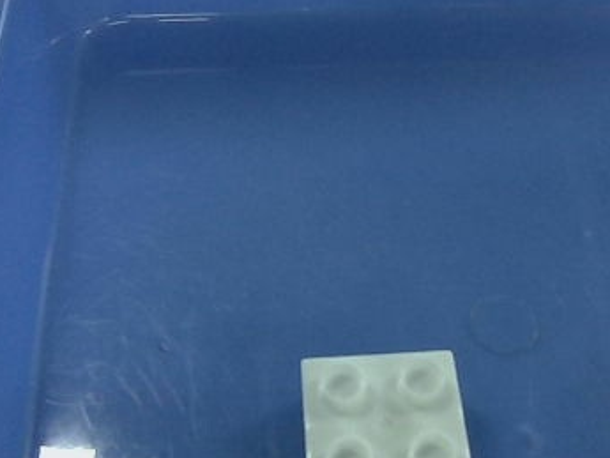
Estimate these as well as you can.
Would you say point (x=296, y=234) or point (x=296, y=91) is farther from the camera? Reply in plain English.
Looks like point (x=296, y=91).
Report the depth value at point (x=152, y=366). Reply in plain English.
About 19.1 cm from the camera.
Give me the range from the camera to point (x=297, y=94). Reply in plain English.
Looks like 24.6 cm.
